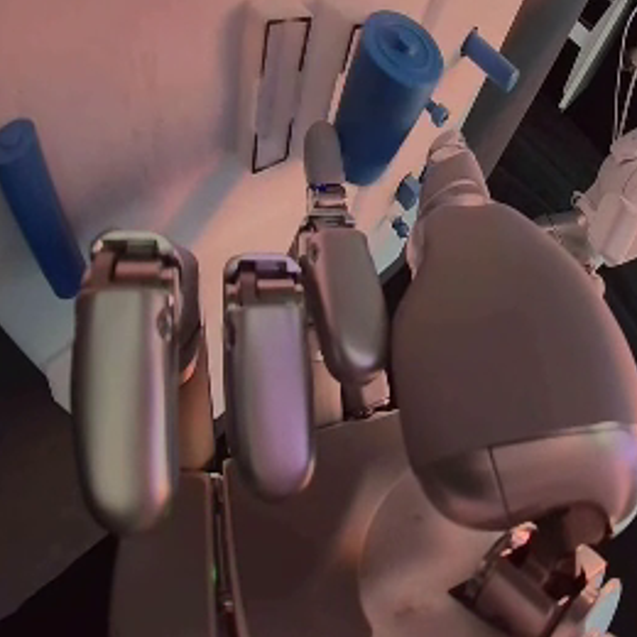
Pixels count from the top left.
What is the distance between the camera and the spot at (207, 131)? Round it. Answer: 12 centimetres
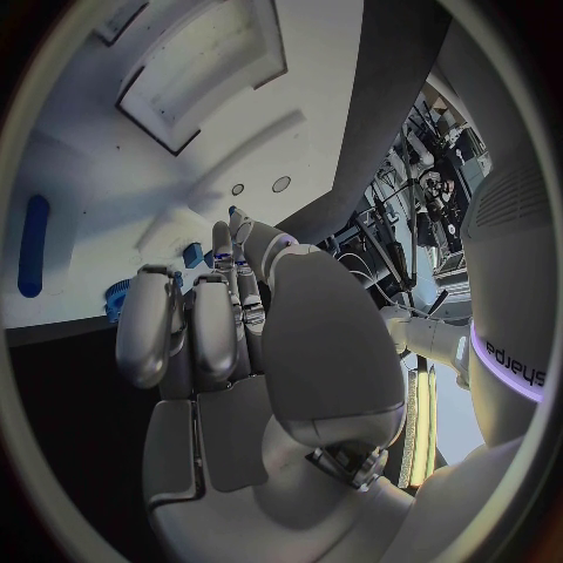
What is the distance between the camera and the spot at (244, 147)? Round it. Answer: 10 centimetres
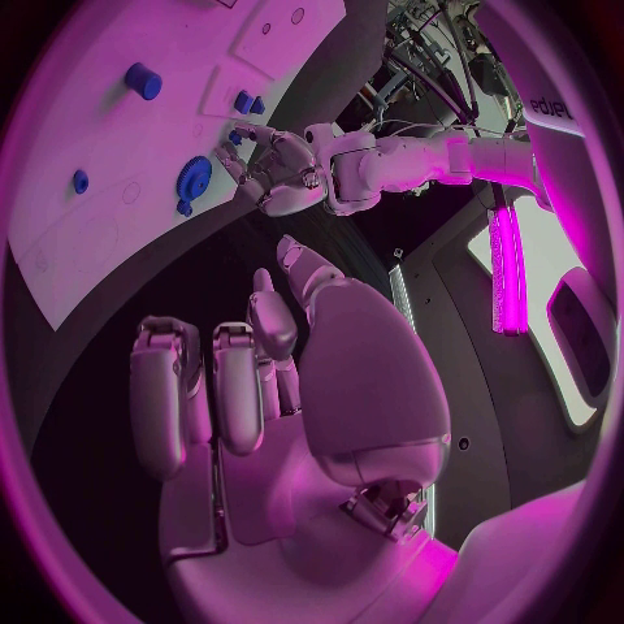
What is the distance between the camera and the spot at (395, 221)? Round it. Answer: 243 centimetres
